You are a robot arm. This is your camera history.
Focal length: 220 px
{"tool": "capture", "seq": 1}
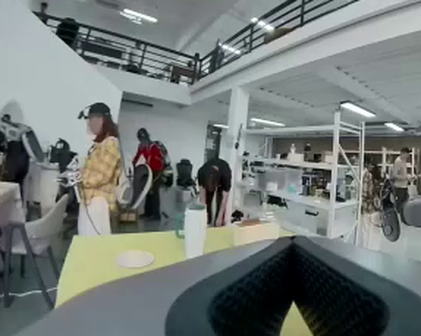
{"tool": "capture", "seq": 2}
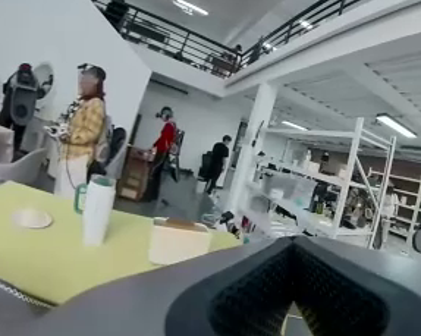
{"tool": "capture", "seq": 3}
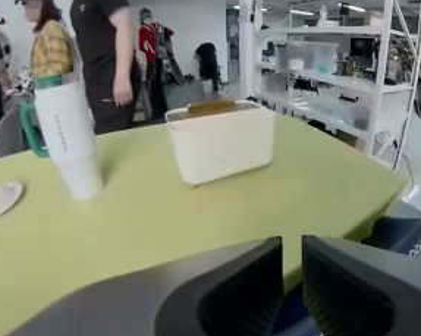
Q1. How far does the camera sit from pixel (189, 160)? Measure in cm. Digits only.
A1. 42

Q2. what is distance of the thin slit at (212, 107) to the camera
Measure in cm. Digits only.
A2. 50

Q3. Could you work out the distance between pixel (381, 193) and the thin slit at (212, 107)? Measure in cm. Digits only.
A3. 42

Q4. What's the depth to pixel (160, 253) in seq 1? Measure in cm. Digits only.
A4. 107

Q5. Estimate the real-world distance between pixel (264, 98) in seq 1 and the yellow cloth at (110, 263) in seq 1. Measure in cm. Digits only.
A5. 455

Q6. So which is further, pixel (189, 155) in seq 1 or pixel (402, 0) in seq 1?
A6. pixel (189, 155) in seq 1

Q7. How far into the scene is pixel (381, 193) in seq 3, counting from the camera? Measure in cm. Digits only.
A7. 36

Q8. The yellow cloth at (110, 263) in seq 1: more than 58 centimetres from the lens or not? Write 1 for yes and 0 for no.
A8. 1

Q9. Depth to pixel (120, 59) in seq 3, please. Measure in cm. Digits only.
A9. 100

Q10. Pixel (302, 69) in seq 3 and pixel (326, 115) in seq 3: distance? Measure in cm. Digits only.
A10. 56

